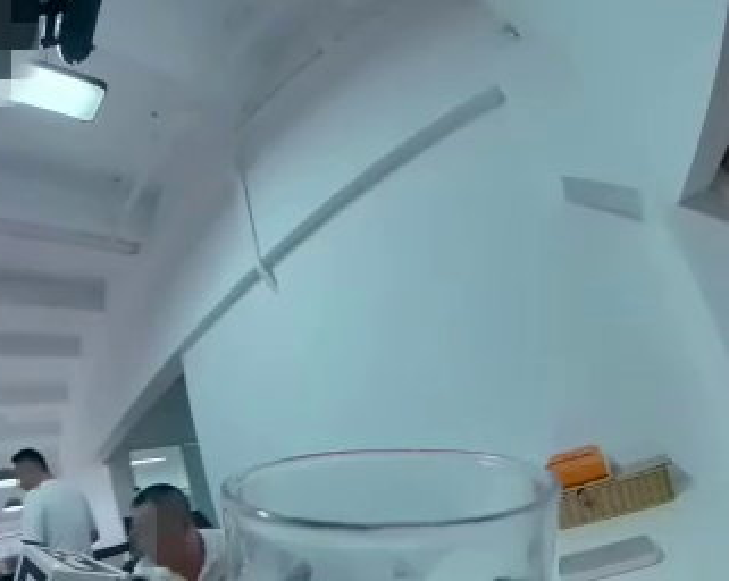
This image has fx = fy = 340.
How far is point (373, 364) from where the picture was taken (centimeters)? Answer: around 114 cm
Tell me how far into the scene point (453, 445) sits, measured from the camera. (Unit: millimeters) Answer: around 911 mm
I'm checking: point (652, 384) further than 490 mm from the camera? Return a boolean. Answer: true
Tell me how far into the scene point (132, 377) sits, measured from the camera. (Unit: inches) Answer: around 93 in
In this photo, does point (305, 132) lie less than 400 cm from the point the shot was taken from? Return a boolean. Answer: true
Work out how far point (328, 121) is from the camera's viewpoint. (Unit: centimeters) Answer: around 150 cm
